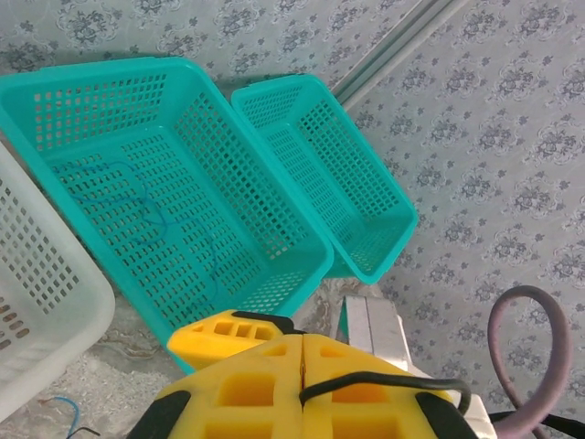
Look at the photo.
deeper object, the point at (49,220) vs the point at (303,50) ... the point at (303,50)
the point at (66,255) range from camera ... 11.8 in
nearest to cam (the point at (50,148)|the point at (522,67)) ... the point at (50,148)
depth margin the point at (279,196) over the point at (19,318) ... 6.6 in
